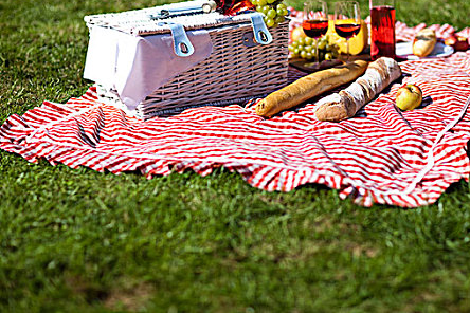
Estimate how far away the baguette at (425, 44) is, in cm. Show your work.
Endpoints: (424, 29), (424, 57)
Physical span ≈ 20.1 cm
Span in the image = 57 − 29 = 28 px
Focal length ≈ 590 px
Distance from the camera = focal length × physical span ÷ span in the image = 590 × 20.1 ÷ 28 = 423.5 cm
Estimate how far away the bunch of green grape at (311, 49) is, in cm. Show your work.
Endpoints: (288, 50), (337, 48)
Physical span ≈ 33.4 cm
Span in the image = √((337 − 288)² + (50 − 48)²) = 49 px
Distance from the camera = focal length × physical span ÷ span in the image = 590 × 33.4 ÷ 49 = 402.2 cm
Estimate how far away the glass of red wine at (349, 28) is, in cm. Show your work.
Endpoints: (347, 0), (347, 55)
Physical span ≈ 34.3 cm
Span in the image = 55 − 0 = 55 px
Distance from the camera = focal length × physical span ÷ span in the image = 590 × 34.3 ÷ 55 = 367.9 cm
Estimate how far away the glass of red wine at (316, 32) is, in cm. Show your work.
Endpoints: (317, 0), (317, 62)
Physical span ≈ 37.8 cm
Span in the image = 62 − 0 = 62 px
Distance from the camera = focal length × physical span ÷ span in the image = 590 × 37.8 ÷ 62 = 359.7 cm
